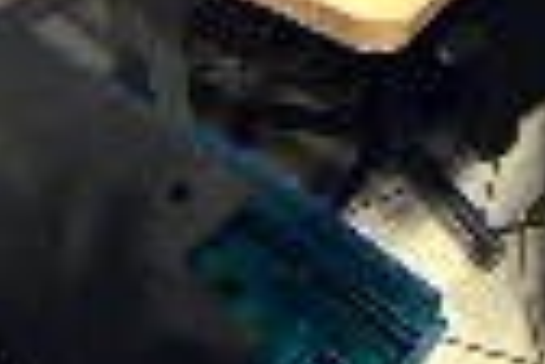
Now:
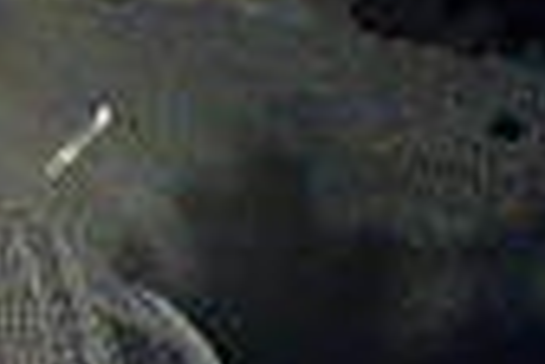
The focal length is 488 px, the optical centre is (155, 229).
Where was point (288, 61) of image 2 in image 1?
[57, 99]
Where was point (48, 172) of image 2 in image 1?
out of view
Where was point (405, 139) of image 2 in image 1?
[110, 183]
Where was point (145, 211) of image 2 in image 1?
out of view
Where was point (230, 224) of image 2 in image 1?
out of view
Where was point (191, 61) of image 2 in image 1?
out of view
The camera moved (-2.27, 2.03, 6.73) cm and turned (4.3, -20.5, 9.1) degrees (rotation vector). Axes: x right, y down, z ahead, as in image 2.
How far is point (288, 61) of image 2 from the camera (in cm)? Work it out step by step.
Match in image 1: (57, 99)
Lens distortion: too large to triangulate
Depth ≈ 18.7 cm
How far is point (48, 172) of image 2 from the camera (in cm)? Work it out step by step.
Match in image 1: out of view, so can't triangulate
Depth ≈ 23.5 cm
